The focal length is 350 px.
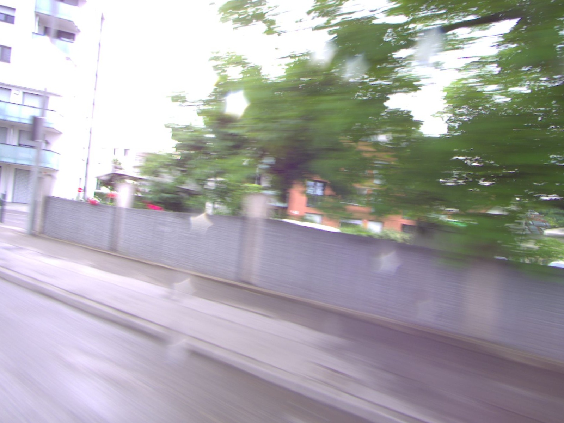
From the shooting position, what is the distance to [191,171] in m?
9.11

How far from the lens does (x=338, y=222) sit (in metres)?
5.43

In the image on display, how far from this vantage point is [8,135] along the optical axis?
1109 inches

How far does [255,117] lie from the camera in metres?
3.90

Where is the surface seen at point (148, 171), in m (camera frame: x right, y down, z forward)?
(-3.28, -0.93, 8.81)

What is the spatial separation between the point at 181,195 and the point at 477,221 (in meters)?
8.48

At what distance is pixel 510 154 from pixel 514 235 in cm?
97

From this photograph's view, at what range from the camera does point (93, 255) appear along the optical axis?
7842 mm

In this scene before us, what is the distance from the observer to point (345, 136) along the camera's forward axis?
11.3ft

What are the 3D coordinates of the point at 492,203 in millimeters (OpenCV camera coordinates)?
(2532, -88, 4027)

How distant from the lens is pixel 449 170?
4228mm

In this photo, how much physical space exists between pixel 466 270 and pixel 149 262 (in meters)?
6.18

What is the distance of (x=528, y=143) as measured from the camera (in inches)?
144

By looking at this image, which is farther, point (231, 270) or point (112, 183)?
point (112, 183)

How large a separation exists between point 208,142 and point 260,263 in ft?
13.1

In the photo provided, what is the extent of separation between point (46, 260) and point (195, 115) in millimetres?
4044

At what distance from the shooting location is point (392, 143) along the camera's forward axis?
5.57m

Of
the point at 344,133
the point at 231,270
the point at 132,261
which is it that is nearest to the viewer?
the point at 344,133

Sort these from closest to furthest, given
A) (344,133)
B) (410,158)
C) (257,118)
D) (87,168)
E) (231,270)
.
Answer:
(344,133) → (257,118) → (410,158) → (231,270) → (87,168)

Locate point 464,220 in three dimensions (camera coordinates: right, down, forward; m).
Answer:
(2.29, 0.11, 4.24)

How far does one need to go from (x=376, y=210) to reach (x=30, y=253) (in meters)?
6.80

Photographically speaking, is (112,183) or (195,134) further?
(112,183)
